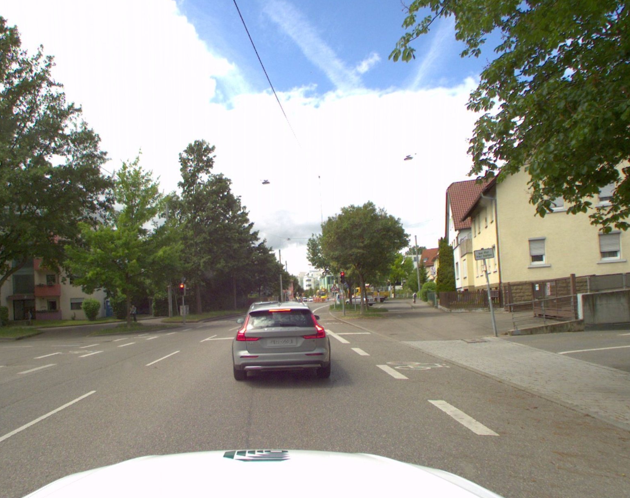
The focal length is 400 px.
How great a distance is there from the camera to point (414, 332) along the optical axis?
16.1 m

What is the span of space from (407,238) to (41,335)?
25266 mm

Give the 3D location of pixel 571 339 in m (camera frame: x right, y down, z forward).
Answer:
(7.23, 2.64, 12.52)

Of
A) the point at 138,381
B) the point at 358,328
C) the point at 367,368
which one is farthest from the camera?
the point at 358,328

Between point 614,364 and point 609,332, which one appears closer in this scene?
point 614,364

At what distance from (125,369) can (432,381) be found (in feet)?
23.4

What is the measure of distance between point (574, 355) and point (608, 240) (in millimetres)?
18403

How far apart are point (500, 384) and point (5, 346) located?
20574mm

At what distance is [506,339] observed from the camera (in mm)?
12987

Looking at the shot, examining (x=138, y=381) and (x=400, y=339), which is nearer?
(x=138, y=381)

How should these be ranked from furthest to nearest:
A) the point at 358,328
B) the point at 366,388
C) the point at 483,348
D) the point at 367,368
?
1. the point at 358,328
2. the point at 483,348
3. the point at 367,368
4. the point at 366,388

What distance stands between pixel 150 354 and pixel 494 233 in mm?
23355

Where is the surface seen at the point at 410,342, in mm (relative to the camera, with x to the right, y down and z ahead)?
(2948, 2985, 13012)

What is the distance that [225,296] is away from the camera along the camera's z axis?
183 ft

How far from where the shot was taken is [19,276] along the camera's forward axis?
3673 cm

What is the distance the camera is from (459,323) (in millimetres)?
19133

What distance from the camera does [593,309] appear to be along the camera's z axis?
15.2 metres

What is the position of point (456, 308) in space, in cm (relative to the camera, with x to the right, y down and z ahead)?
(897, 397, 2734)

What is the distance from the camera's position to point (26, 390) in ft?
22.8

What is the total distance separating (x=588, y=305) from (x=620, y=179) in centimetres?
900

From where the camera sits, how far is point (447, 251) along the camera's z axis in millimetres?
43496

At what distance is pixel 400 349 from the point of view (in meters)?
11.8

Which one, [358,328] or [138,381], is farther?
[358,328]
